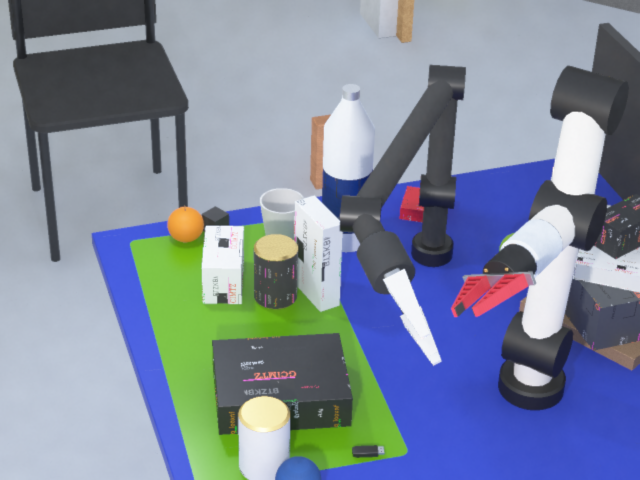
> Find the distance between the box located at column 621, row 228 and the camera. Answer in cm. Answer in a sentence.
The box located at column 621, row 228 sits about 226 cm away.
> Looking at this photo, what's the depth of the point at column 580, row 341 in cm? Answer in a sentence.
That's 234 cm.
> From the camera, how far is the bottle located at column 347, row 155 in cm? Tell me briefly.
Roughly 241 cm.
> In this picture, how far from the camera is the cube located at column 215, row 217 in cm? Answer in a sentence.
It's about 255 cm away.
